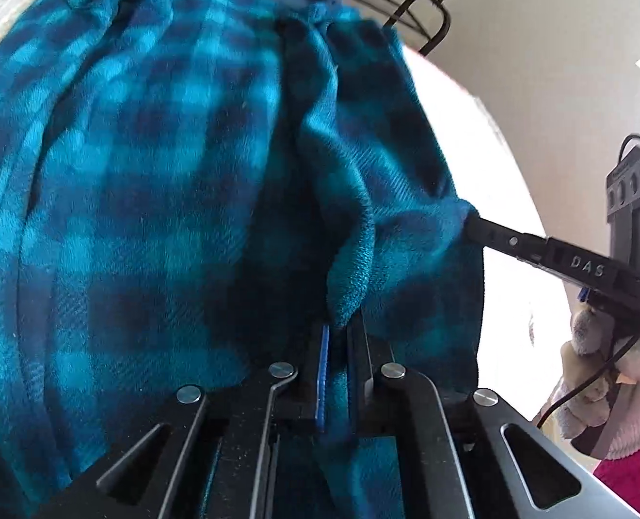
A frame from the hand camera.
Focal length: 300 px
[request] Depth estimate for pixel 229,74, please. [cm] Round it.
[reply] 16 centimetres.
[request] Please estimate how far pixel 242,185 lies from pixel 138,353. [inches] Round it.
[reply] 4 inches.
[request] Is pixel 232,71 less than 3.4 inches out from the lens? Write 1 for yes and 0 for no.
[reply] 0
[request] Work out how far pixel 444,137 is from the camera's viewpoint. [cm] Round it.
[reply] 35 centimetres.
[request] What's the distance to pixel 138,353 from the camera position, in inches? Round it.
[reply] 4 inches.
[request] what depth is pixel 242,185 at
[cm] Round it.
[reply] 14 centimetres.
